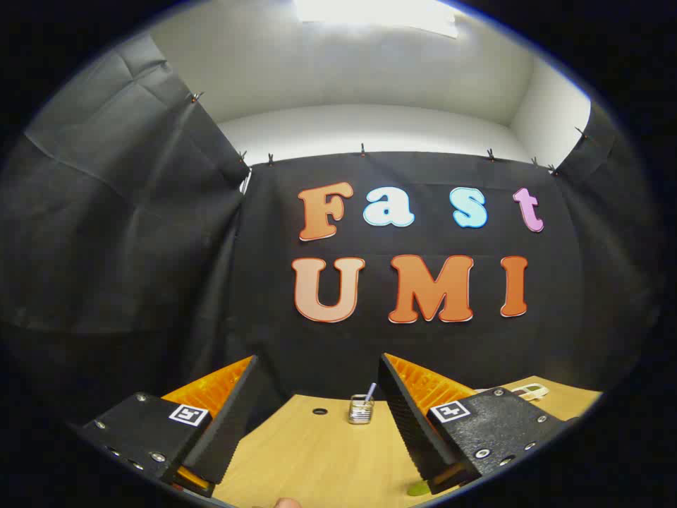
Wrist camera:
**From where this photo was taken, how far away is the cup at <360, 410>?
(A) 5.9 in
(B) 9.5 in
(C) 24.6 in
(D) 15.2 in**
C

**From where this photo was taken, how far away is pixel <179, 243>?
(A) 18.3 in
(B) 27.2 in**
B

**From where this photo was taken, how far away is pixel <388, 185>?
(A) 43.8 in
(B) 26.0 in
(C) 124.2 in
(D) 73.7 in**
A

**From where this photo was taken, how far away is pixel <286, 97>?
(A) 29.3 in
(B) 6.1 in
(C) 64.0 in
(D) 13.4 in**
C

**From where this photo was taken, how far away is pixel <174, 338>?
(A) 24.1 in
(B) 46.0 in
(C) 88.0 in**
A

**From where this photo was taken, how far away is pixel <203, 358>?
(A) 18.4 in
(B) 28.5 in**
B

